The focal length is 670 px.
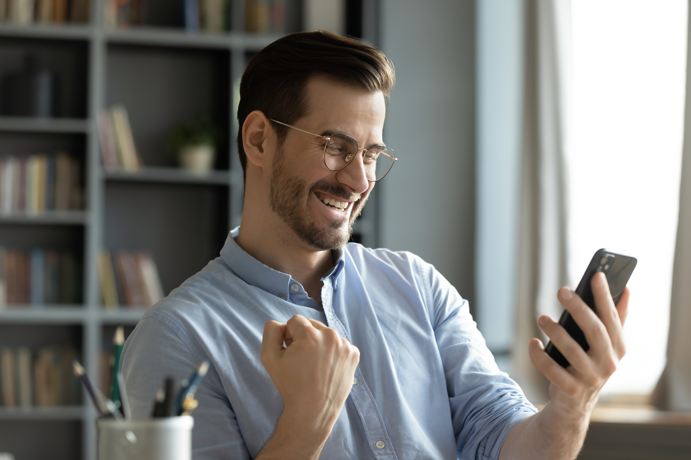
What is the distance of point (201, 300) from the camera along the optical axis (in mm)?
1233

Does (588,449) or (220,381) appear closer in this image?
(220,381)

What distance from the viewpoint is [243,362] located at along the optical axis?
1183 mm

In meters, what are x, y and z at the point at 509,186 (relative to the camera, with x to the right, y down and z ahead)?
(0.82, -0.22, 3.35)

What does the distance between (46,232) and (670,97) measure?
9.56 ft

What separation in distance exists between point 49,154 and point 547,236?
8.11 feet

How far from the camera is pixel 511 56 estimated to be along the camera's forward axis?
332cm

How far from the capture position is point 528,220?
2906mm

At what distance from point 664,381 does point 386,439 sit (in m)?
1.43

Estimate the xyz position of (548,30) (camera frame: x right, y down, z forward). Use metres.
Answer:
(0.86, -0.85, 2.87)

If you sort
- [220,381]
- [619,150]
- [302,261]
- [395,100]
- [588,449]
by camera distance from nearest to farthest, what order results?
[220,381] < [302,261] < [588,449] < [619,150] < [395,100]

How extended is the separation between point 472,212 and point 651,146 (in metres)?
1.12

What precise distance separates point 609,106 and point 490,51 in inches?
38.0

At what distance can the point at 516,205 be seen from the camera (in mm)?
3076

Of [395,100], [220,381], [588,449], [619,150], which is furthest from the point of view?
[395,100]

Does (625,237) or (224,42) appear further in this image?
(224,42)

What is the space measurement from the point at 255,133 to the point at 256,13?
2.26 m

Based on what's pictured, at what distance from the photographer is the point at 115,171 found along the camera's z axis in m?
3.32

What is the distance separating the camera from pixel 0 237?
3.39 metres

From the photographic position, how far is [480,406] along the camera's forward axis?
1275 mm

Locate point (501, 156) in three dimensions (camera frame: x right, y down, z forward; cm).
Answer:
(78, -37, 337)

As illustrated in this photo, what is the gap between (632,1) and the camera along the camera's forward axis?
2.53 m
